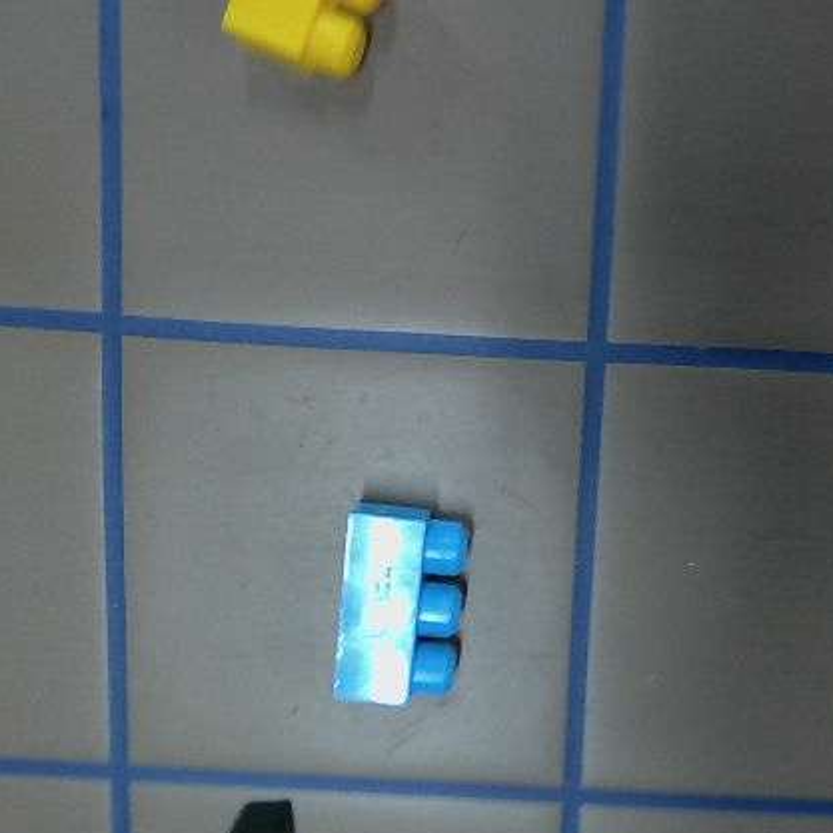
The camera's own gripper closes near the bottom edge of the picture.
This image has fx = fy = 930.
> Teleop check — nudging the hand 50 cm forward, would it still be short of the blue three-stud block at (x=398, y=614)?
No
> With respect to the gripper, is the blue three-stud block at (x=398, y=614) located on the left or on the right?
Left
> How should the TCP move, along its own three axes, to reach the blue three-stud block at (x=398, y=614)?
Left 7.0 cm, then down 3.9 cm, then forward 28.6 cm
